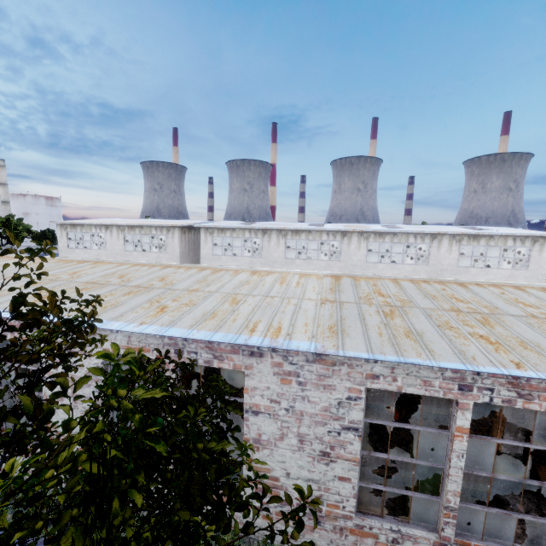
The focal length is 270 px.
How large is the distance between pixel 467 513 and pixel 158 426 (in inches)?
380

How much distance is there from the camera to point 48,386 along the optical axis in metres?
2.79

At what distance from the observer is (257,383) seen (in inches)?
240

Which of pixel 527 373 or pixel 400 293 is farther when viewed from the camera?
pixel 400 293

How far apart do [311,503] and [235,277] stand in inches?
363

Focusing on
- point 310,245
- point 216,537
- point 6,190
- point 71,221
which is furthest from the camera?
point 6,190

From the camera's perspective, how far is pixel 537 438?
10.2 metres

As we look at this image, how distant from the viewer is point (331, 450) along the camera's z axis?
5.94 meters

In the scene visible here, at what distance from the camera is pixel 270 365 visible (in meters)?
5.98

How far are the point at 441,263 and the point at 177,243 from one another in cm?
2693

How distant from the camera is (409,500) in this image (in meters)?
6.96

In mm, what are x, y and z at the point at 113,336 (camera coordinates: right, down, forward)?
(-3944, 1567, 6730)

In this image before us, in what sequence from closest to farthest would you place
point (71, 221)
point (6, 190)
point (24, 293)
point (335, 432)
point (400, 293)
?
1. point (24, 293)
2. point (335, 432)
3. point (400, 293)
4. point (71, 221)
5. point (6, 190)

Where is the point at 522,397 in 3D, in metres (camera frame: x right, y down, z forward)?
(4.60, 2.29, 5.04)

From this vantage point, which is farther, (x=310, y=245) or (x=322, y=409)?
(x=310, y=245)

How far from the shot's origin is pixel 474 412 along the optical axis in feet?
38.2

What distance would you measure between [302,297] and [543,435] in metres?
10.9

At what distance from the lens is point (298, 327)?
21.5 feet

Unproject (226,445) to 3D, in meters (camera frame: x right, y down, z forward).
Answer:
(-0.38, 1.42, 2.24)

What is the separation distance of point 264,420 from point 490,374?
464 centimetres

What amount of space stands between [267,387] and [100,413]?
460 centimetres

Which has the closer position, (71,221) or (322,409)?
(322,409)

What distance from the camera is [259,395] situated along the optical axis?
6121 millimetres
